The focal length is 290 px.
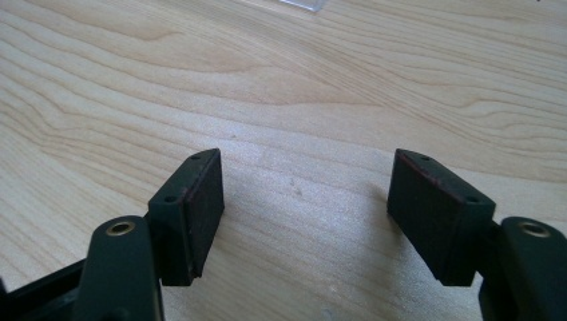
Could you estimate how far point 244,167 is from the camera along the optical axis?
11.6 centimetres

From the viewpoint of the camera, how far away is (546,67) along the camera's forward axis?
0.142 m

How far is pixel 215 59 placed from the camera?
145mm

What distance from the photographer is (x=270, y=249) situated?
10.0cm

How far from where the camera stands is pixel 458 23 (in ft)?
0.519

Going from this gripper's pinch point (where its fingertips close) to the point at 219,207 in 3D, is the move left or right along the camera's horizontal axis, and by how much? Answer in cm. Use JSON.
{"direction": "left", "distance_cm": 3.1}

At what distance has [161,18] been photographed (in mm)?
160

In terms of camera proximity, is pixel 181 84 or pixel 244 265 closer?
pixel 244 265

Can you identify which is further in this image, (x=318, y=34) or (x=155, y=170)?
(x=318, y=34)

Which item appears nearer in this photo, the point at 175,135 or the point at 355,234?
the point at 355,234

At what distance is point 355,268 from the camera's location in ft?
0.319

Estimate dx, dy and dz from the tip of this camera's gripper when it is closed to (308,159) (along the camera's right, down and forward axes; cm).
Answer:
(0.1, -0.7, 0.5)

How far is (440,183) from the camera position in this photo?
0.070m

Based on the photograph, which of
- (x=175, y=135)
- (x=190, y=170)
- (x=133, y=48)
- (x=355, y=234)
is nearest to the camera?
(x=190, y=170)

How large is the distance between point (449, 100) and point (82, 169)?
161 mm

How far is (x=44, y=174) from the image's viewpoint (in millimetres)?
114

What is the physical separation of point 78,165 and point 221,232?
0.066 m

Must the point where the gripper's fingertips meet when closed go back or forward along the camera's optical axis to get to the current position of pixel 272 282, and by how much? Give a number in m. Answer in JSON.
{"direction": "back", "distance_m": 0.017}

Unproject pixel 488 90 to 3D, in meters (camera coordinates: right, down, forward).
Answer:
(0.097, -0.033, 0.136)

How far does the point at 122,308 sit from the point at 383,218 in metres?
0.087

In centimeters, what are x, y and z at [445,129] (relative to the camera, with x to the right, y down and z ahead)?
(7.0, -1.3, 12.5)

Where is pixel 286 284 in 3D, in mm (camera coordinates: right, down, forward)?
(1, 41, 95)

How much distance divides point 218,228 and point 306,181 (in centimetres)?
3.7

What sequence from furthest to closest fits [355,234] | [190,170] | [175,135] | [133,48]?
[133,48] → [175,135] → [355,234] → [190,170]

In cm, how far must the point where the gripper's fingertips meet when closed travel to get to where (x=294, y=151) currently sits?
1.3

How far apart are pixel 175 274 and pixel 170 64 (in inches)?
4.35

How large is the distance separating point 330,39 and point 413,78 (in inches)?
1.83
